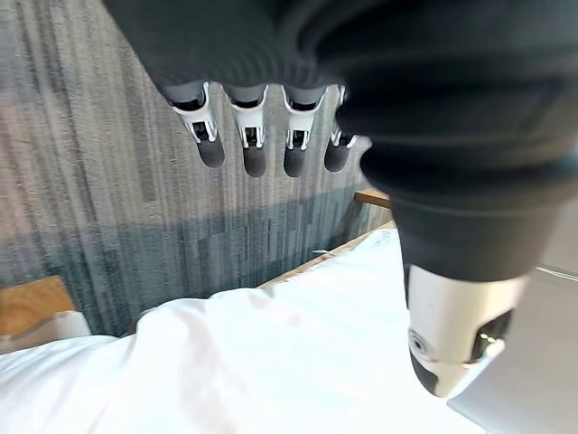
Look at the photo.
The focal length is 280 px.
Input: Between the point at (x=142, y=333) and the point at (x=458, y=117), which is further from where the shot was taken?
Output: the point at (x=142, y=333)
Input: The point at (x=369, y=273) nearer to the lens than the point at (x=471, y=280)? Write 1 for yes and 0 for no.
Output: 0
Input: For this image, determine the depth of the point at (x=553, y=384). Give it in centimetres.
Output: ~143.1 centimeters
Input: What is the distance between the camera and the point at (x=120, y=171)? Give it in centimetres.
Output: ~56.4 centimeters
